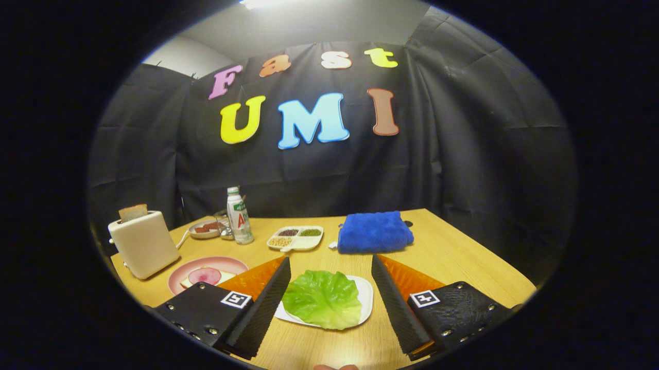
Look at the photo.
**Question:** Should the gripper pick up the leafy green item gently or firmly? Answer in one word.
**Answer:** Gently

**Question:** Depth check: is point (337, 177) in front of the bottle at (239, 216) from the camera's point of view?
**Answer:** nope

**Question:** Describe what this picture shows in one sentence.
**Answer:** Two gripper jaws reach over a wooden table set with food, dishes and a toaster, in front of a black curtain with colourful letters on it.

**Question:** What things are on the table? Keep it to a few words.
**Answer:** Toaster, bottle, plates, lettuce, sauce tray, blue towel

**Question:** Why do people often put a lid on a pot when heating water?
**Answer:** A lid keeps the heat in, so the water boils faster.

**Question:** So how far away from us is point (415, 183) in this picture?
**Answer:** approx. 833 millimetres

**Question:** depth from camera for the white tray at (366, 295)
**Answer:** approx. 224 millimetres

